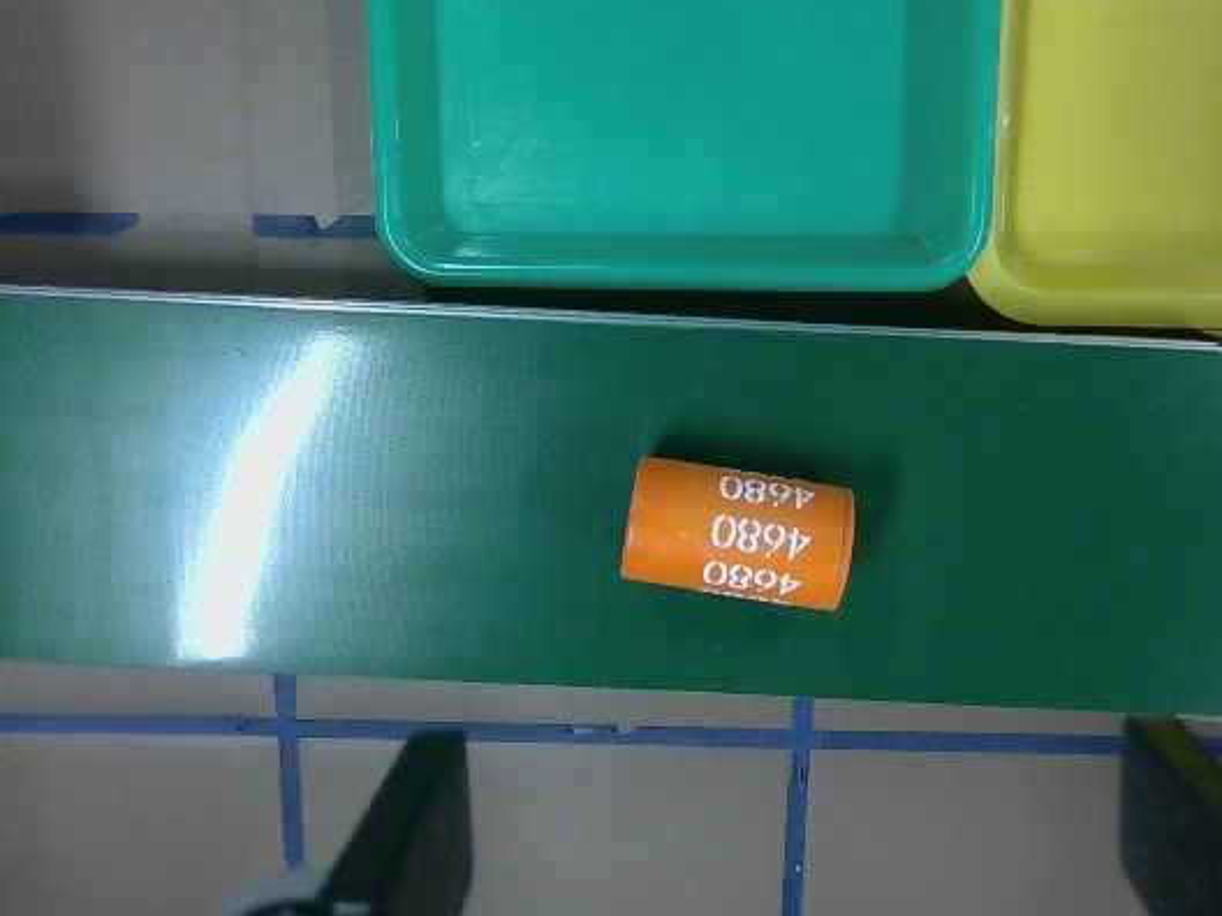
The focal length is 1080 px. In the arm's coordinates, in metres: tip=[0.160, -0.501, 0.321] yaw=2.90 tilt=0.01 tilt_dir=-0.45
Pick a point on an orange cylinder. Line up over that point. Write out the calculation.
Orange cylinder: pixel (727, 533)
Spot straight below the gripper: (747, 438)
Error right in the picture ~ -0.008 m
Error up in the picture ~ -0.029 m
Picture right, in the arm's axes = (cos(yaw), sin(yaw)) = (cos(2.90), sin(2.90)) = (-0.971, 0.239)
Picture up, in the arm's axes = (-sin(yaw), cos(yaw)) = (-0.239, -0.971)
Move = error right * picture right + error up * picture up = -0.008 * (-0.971, 0.239) + (-0.029) * (-0.239, -0.971) = (0.015, 0.026) m
Target = tip + move = (0.160, -0.501) + (0.015, 0.026) = (0.175, -0.475) m
Distance to move = sqrt(0.015**2 + 0.026**2) = 0.030 m
Already lined up (within 0.02 m)? 0.030 >= 0.02, so no
